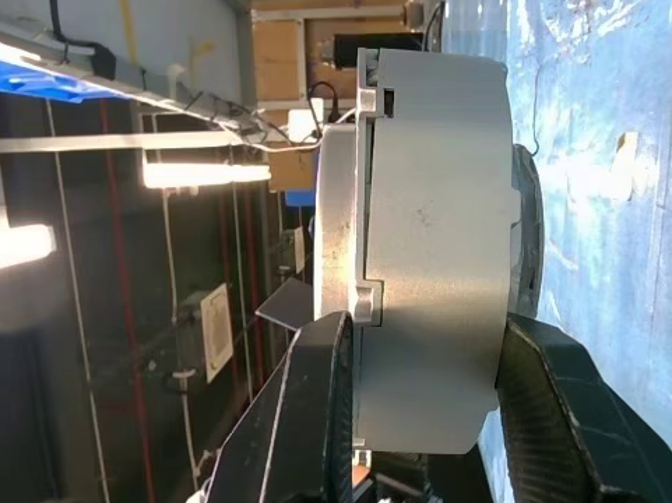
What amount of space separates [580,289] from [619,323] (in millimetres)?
41

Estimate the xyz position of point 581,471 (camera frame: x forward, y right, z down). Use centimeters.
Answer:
(6.0, 2.8, 2.5)

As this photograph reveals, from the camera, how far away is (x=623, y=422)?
0.208ft

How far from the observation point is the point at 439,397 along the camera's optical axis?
9.6 centimetres

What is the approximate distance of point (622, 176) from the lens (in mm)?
196

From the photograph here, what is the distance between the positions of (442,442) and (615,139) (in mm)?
152

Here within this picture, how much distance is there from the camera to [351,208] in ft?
0.341

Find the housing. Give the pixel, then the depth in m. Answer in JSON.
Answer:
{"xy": [428, 248], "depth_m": 0.089}

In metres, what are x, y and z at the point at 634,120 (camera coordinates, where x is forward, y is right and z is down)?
(0.186, 0.103, -0.045)

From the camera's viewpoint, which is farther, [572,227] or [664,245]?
[572,227]

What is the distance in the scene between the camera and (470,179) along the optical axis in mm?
90

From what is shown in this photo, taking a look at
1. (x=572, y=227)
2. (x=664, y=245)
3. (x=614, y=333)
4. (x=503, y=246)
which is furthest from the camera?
(x=572, y=227)

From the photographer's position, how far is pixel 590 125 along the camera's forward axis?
22.6cm

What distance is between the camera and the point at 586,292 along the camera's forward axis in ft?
0.758

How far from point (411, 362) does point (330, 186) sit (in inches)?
1.44

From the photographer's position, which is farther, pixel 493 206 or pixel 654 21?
pixel 654 21

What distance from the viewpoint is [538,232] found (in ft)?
0.330
